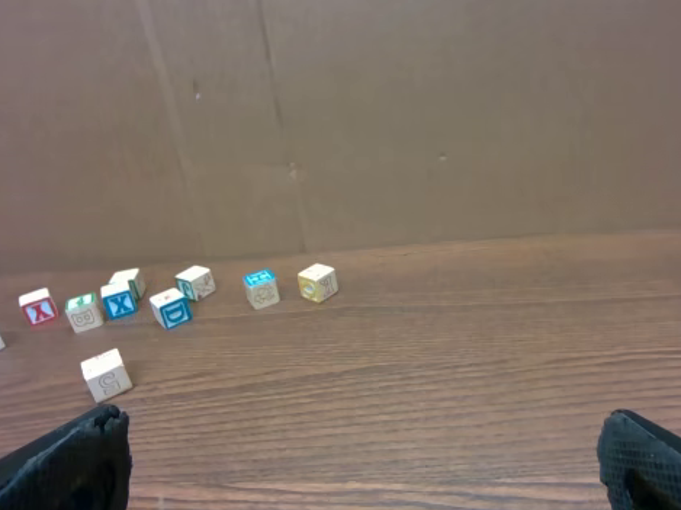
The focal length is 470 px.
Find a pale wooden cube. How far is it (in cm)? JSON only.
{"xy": [106, 377], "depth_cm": 40.1}
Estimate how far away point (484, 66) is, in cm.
53.4
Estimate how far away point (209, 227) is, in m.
0.66
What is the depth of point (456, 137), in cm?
57.1
